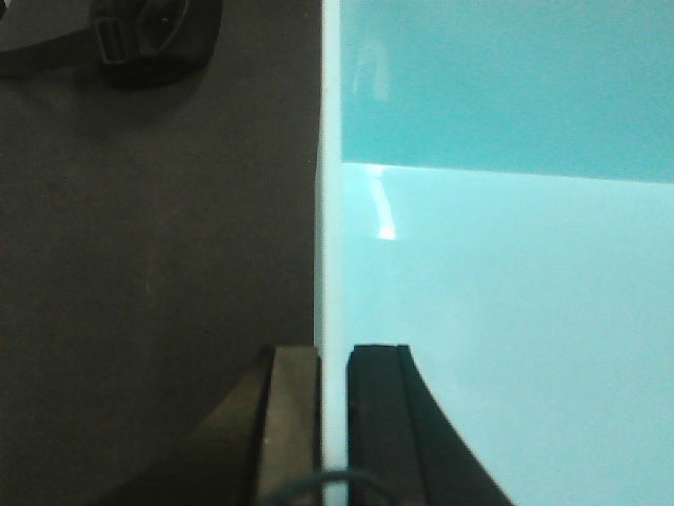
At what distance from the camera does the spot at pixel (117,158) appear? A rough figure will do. Approximately 57 cm.
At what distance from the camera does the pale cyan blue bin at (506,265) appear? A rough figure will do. Approximately 22 cm.
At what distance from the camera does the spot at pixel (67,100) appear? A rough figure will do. Approximately 62 cm.
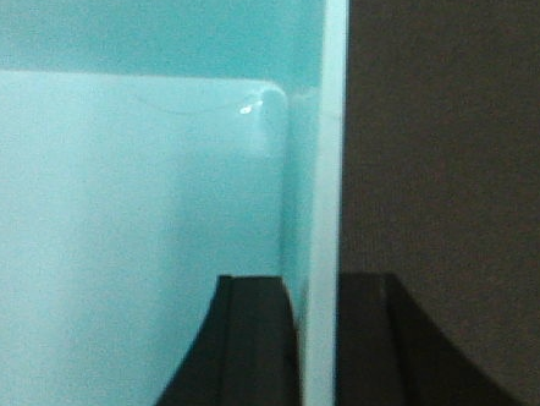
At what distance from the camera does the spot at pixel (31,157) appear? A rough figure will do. Approximately 21 cm.
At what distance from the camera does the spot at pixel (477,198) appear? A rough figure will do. Approximately 36 cm.
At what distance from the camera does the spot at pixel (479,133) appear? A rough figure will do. Approximately 37 cm.
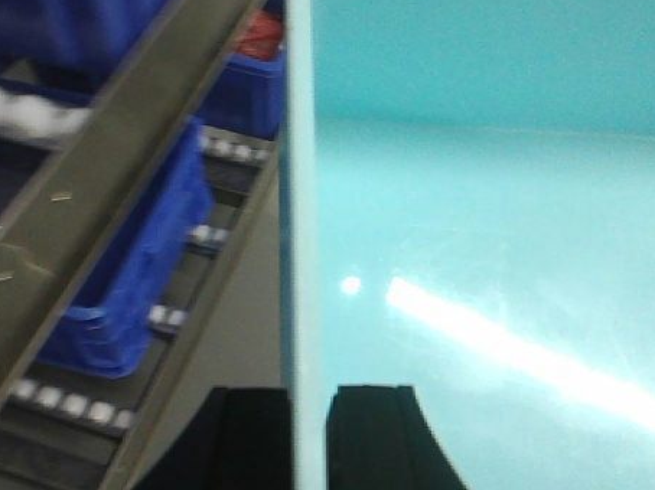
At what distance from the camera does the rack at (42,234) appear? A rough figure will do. Approximately 38 cm.
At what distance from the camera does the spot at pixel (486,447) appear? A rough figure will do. Approximately 21 cm.
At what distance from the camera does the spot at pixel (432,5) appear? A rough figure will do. Approximately 21 cm.
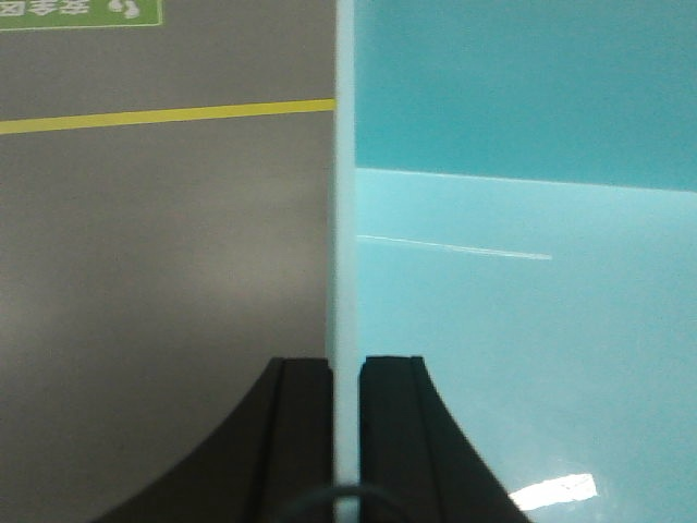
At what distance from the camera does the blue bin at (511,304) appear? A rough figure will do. Approximately 31 cm.
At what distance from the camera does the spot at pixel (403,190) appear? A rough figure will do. Approximately 45 cm.
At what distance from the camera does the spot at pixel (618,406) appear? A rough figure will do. Approximately 24 cm.
